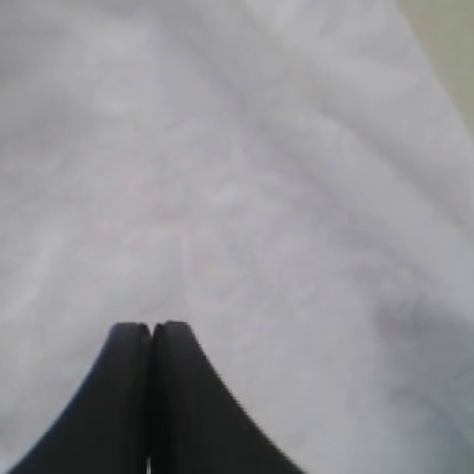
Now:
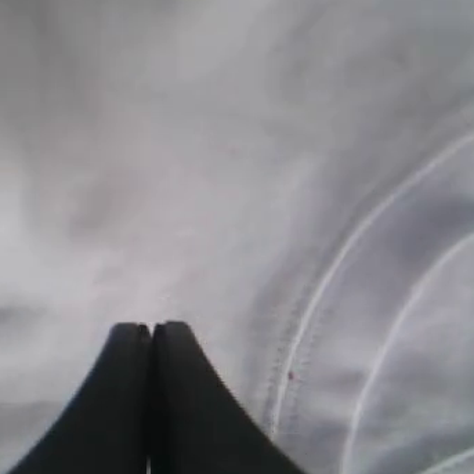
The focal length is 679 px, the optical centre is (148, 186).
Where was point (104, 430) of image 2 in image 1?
on the gripper
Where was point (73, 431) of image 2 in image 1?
on the gripper
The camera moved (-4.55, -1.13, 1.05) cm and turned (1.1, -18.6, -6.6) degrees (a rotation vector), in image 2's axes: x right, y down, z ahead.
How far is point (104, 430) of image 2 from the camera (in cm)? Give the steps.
Same point in image 1: it moves with the camera, so can't triangulate
Depth: about 8.2 cm
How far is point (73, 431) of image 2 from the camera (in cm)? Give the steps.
Same point in image 1: it moves with the camera, so can't triangulate
Depth: about 8.2 cm
